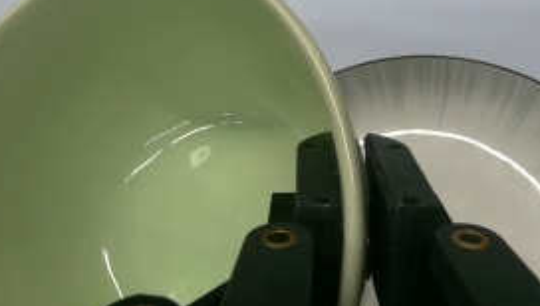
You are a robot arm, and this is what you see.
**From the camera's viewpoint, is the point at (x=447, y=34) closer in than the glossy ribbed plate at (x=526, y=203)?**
no

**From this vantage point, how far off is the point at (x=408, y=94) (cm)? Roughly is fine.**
approximately 20 cm

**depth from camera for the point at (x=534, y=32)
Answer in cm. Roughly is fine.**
approximately 20 cm

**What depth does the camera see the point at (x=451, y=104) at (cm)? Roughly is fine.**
approximately 19 cm

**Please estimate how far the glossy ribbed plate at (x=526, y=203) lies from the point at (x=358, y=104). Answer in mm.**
approximately 85 mm

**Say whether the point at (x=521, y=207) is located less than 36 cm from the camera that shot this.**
yes

